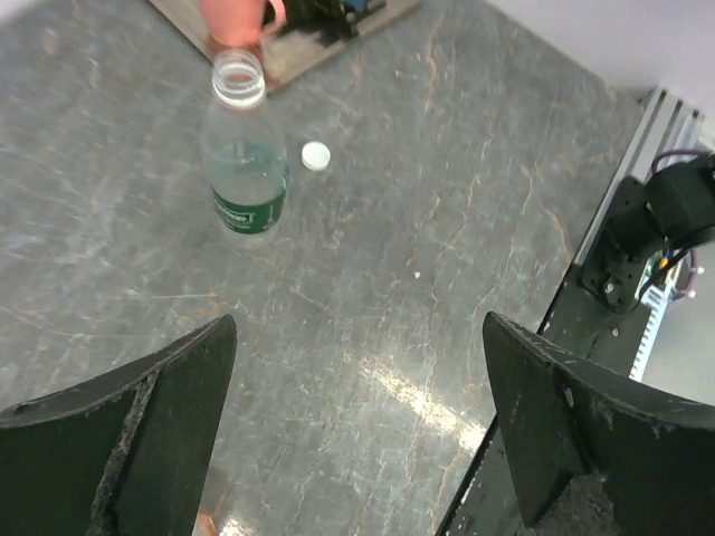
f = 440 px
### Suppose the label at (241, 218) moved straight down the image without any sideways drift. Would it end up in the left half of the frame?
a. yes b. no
a.

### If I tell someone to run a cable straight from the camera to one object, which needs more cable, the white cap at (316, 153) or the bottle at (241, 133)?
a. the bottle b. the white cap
b.

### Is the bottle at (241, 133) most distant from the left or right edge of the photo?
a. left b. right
b.

